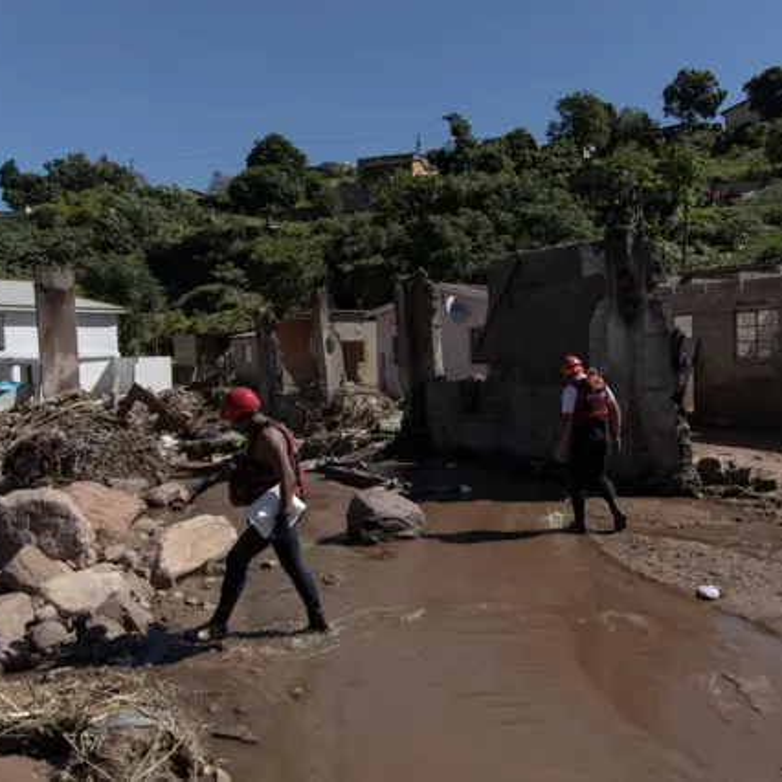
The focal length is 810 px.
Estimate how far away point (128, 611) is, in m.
5.445
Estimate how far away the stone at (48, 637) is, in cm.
505.1
